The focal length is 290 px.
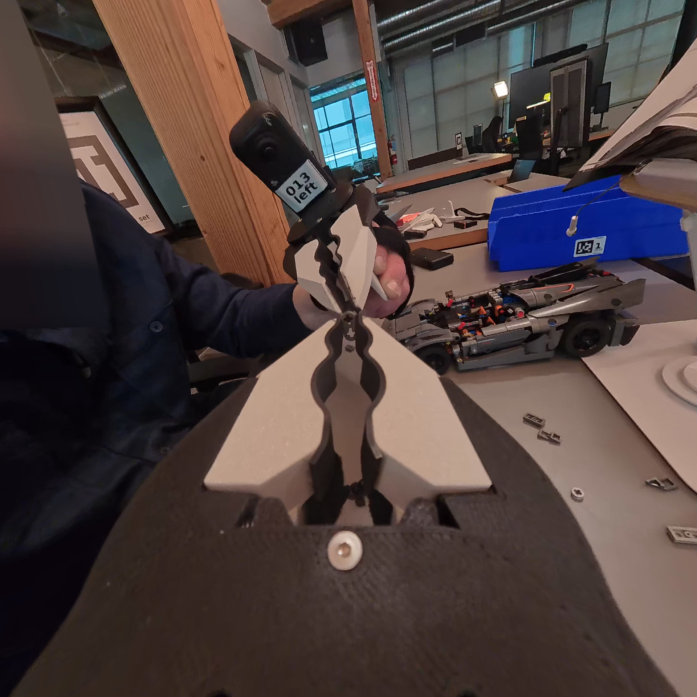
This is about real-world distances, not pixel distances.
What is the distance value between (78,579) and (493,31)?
783.9 centimetres

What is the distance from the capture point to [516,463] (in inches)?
2.69

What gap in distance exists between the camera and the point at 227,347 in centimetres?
48.3

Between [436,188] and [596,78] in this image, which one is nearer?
[436,188]

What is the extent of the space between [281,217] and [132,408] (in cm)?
65.5

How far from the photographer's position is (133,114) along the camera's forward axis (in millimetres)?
2779

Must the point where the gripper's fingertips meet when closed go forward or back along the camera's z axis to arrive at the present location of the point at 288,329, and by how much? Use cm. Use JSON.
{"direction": "forward", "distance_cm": 28.2}

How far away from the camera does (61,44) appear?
95.06 inches

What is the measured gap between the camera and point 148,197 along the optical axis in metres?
0.751

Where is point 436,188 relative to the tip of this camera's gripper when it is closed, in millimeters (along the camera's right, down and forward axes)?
(498, -889, 1505)

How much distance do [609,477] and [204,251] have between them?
3.194m

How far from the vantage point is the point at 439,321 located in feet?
1.239

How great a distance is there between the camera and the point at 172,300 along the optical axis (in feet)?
1.331

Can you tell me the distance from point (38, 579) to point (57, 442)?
0.381ft

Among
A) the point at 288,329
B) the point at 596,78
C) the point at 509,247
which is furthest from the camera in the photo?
the point at 596,78

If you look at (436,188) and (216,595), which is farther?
(436,188)

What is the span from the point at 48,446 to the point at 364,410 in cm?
29.9

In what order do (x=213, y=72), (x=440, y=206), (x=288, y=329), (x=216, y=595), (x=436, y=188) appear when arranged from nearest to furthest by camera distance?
(x=216, y=595)
(x=288, y=329)
(x=213, y=72)
(x=440, y=206)
(x=436, y=188)

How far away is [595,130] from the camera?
148.38 inches

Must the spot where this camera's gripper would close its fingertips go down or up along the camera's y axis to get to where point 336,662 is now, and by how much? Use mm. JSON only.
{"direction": "down", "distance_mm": 56}

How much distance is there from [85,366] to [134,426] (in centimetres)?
8.7

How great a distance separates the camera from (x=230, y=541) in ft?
0.165

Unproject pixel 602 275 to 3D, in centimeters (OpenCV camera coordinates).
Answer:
(29.3, -8.4, 33.6)

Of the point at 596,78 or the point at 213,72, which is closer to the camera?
the point at 213,72

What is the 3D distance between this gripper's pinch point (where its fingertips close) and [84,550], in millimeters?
349

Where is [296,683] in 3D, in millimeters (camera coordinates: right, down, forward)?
(-7, 42, 37)

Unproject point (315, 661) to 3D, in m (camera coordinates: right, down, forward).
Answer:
(-0.004, 0.041, 0.038)
